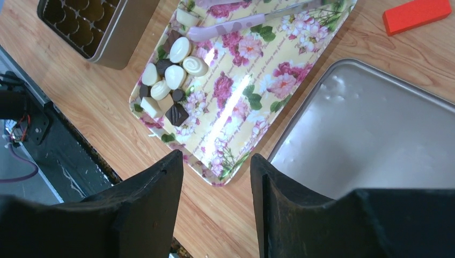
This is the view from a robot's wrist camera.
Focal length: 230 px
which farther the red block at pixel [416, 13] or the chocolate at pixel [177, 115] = The chocolate.
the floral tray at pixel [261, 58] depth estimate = 29.9 cm.
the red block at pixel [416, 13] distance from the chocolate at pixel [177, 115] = 29.8 cm.
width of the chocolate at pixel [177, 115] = 2.7 cm.
